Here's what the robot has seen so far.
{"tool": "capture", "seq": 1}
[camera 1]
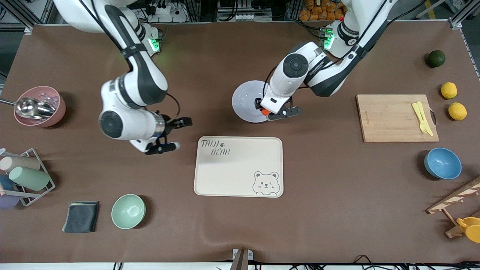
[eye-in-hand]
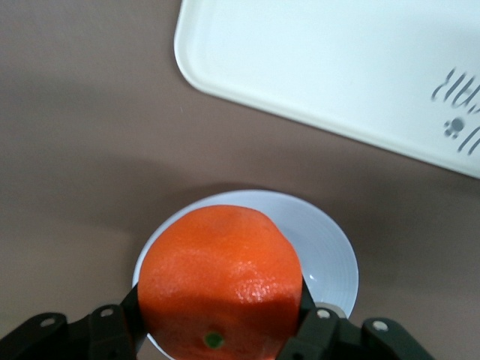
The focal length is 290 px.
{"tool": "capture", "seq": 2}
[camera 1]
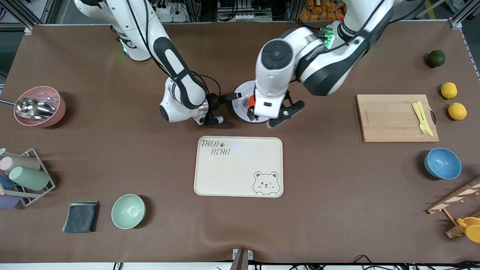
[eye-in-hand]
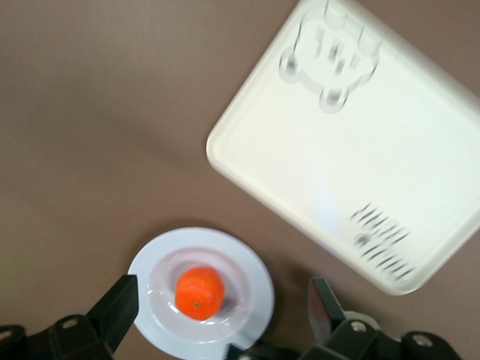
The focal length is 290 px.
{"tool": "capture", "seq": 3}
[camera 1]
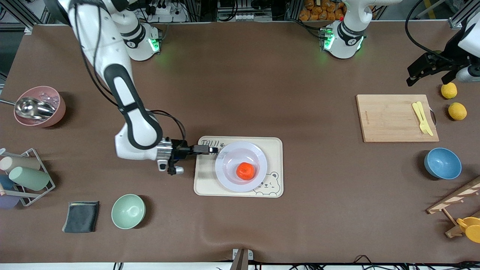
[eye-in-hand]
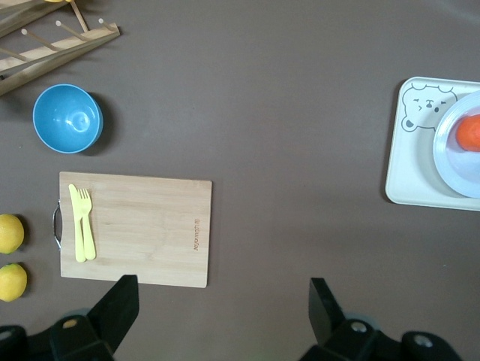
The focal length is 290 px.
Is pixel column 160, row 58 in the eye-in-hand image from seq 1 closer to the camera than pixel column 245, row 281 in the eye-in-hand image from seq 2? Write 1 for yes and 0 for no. 1
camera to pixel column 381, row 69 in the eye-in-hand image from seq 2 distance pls roughly 37.5 cm
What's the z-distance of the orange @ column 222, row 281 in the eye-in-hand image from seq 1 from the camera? roughly 10.4 cm
